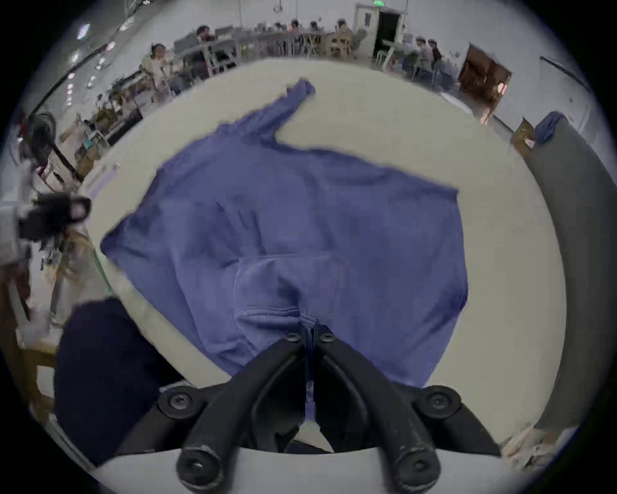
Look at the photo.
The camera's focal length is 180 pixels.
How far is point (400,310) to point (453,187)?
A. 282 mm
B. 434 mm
A. 282 mm
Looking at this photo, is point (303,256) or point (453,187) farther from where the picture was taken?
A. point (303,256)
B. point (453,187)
B. point (453,187)
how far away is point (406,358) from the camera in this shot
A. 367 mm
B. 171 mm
B. 171 mm
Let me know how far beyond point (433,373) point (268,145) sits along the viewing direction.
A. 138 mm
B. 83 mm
A. 138 mm
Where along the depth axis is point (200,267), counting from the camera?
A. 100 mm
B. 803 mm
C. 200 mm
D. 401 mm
C. 200 mm
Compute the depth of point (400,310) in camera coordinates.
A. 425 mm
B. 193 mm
B. 193 mm
